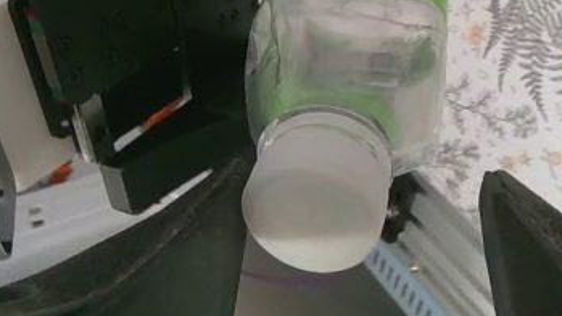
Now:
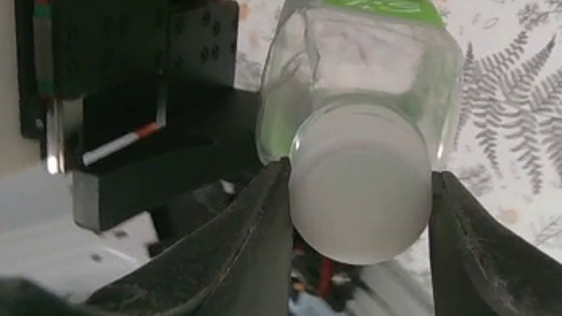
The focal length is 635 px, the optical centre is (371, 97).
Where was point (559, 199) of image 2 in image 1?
out of view
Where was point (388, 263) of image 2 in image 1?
[434, 197]
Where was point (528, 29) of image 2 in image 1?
out of view
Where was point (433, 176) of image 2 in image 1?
on the gripper
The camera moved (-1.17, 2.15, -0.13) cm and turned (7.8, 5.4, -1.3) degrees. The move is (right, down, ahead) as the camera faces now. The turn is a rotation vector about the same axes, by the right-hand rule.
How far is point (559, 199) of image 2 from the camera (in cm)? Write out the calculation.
Same point in image 1: out of view, so can't triangulate
Estimated depth ≈ 39.7 cm
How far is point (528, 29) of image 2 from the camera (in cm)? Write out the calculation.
Same point in image 1: out of view, so can't triangulate
Estimated depth ≈ 41.4 cm
